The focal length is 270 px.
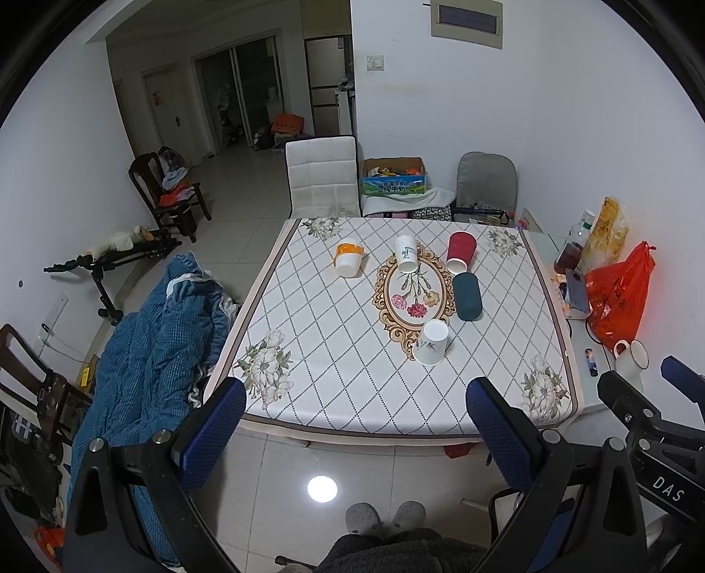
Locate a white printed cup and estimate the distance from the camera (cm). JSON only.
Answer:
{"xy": [406, 259], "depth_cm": 72.5}

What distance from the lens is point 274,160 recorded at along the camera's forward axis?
3.425 metres

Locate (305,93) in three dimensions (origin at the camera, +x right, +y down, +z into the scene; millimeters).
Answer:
(-755, -3127, 3187)

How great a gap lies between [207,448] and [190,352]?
107.5 centimetres

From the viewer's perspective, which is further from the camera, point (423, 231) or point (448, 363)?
point (423, 231)

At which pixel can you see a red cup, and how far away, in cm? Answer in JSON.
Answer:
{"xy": [461, 253], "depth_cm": 71.6}

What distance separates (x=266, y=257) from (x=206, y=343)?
1.123 metres

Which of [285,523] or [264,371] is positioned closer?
[264,371]

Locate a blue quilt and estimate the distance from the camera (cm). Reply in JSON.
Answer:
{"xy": [146, 361], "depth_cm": 94.7}

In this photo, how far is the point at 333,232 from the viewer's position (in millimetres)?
909

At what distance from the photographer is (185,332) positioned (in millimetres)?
942

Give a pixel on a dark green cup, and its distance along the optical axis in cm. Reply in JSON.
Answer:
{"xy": [468, 296], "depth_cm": 62.2}

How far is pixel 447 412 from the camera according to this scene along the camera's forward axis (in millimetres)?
498

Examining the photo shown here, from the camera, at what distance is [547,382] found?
508 mm

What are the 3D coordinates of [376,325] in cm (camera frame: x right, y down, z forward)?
(5.2, 6.4, 65.6)

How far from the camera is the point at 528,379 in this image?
1.714 feet

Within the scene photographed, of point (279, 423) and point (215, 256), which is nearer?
point (279, 423)

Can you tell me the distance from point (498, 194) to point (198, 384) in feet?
6.242

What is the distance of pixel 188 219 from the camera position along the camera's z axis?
7.162 ft

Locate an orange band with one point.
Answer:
(350,249)

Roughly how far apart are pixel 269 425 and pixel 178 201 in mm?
2288

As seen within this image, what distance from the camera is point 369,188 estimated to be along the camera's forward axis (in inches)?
55.18

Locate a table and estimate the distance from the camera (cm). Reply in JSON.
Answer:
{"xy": [334, 352], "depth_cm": 61.0}
